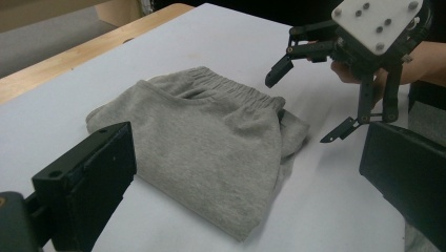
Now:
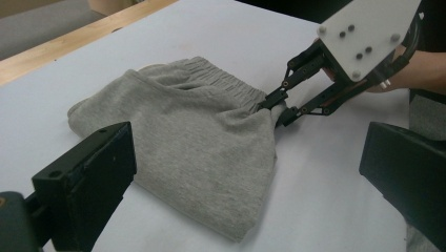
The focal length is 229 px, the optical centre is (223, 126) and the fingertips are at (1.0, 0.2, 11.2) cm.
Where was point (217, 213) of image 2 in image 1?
[224, 211]
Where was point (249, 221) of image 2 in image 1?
[254, 219]
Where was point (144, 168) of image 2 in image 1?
[158, 169]
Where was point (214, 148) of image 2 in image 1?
[221, 151]
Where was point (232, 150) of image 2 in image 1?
[239, 154]
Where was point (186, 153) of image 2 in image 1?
[196, 156]
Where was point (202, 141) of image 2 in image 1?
[210, 144]
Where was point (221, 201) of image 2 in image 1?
[228, 200]
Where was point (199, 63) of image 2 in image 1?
[201, 70]
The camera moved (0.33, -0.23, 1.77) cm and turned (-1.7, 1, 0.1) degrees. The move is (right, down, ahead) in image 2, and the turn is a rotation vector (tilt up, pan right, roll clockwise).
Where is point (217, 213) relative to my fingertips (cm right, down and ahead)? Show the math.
Same point in image 1: (224, 211)
Lens distortion: small
Corrected for the turn = (224, 211) rotated by (1.7, -1, -0.1) degrees = (220, 203)
Parallax in y = 203 - 213 = -10 px
Pixels from centre = 203 - 126 = 77 px
Depth = (focal length * move down - pixels from centre * move ahead) / parallax = (229 * (-0.23) - 77 * 1.77) / (-10) = (-52.67 - 136.29) / (-10) = -188.96 / (-10) = 18.9 cm
Right of the camera = (x - centre x) * depth / focal length = (217 - 223) * 18.9 / 229 = -0.5 cm
Down from the camera = (y - centre y) * depth / focal length = (213 - 126) * 18.9 / 229 = 7.2 cm
Offset = (right, down, depth) - fingertips = (-0.5, 7.2, 18.9) - (1.0, 0.2, 11.2) = (-1.5, 7.0, 7.7) cm
If I closed now, would that point be between the fingertips? no
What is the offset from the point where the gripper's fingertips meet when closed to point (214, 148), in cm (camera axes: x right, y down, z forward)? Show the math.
Same point in image 1: (221, 151)
Lens distortion: small
Corrected for the turn = (221, 151) rotated by (1.7, -1, -0.1) degrees = (217, 144)
Parallax in y = 144 - 148 = -4 px, too small to triangulate
Depth by eye ~ 22.8 cm
Right of the camera = (x - centre x) * depth / focal length = (214 - 223) * 22.8 / 229 = -0.9 cm
Down from the camera = (y - centre y) * depth / focal length = (148 - 126) * 22.8 / 229 = 2.2 cm
Offset = (right, down, depth) - fingertips = (-0.9, 2.2, 22.8) - (1.0, 0.2, 11.2) = (-1.9, 2.0, 11.6) cm
If I closed now, would that point be between the fingertips? no
